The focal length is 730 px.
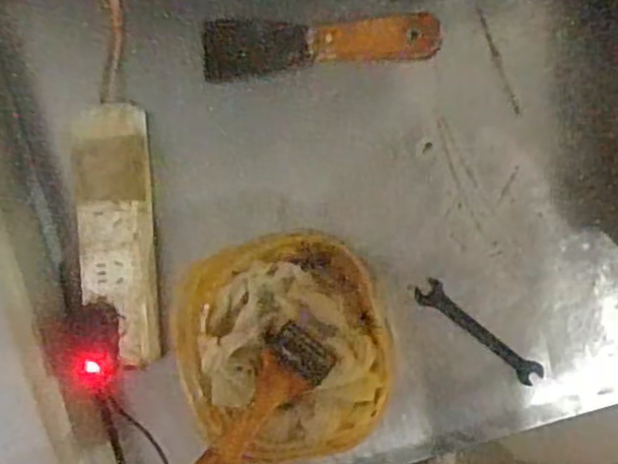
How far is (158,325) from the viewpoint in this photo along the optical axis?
0.57 m

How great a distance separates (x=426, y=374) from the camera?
0.56 metres

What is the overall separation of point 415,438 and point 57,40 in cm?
43.7

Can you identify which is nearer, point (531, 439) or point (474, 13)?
point (474, 13)

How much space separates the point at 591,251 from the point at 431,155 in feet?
0.46

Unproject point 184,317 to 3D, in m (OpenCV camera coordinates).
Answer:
(-0.092, 0.063, 0.547)

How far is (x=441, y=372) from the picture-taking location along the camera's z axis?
0.56 meters

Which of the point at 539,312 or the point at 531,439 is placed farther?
the point at 531,439

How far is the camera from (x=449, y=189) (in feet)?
1.82

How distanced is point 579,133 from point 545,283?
0.386 feet

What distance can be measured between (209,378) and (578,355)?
0.908 ft

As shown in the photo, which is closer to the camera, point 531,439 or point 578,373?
point 578,373

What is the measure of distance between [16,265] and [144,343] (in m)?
0.11

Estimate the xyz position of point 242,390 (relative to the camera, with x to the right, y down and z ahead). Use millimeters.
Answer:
(-47, 111, 515)

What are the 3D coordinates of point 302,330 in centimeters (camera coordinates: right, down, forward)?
(-0.4, 7.1, 52.4)

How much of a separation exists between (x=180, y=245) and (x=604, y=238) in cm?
32.5

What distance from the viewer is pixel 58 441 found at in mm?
543

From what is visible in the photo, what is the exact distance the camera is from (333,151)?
575 mm

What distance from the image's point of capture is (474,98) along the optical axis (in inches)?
22.20

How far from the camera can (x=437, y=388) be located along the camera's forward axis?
56.1cm

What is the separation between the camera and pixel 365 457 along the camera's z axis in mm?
559
